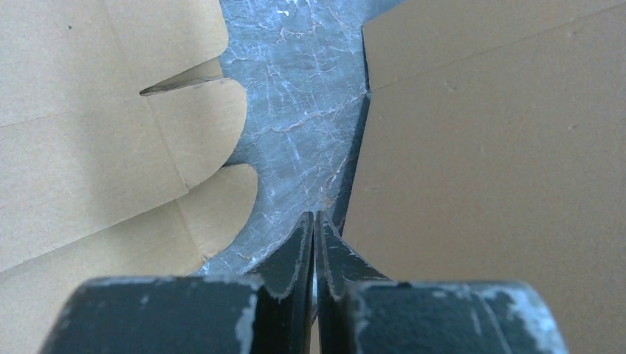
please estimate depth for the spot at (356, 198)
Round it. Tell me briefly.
About 26 centimeters from the camera.
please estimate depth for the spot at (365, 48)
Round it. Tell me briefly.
About 29 centimeters from the camera.
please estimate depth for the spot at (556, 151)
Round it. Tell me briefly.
About 15 centimeters from the camera.
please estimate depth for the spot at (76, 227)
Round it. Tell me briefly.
About 16 centimeters from the camera.
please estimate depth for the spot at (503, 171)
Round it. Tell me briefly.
About 17 centimeters from the camera.
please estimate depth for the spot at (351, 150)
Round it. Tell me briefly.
About 29 centimeters from the camera.
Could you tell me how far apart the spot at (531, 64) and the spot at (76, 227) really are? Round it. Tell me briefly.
Just about 25 centimeters.
